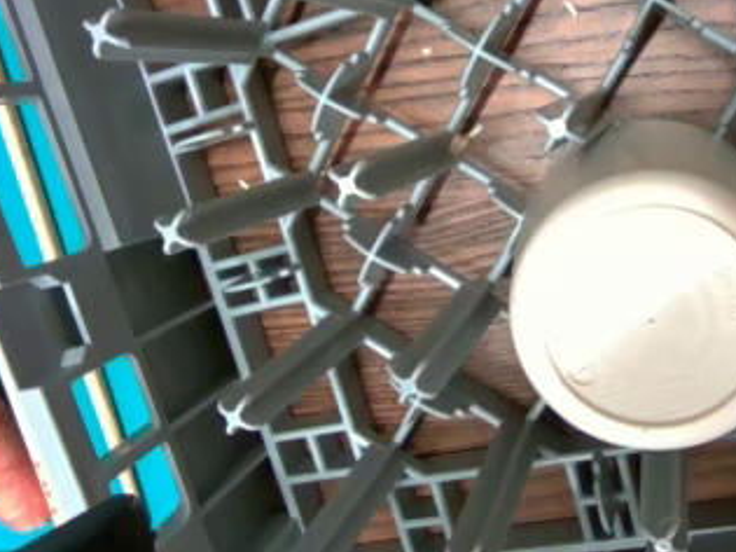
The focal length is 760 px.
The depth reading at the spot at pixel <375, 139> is 10.6 inches.
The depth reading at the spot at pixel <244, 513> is 11.6 inches.
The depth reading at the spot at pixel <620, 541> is 10.3 inches.
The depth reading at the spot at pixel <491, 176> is 9.7 inches.
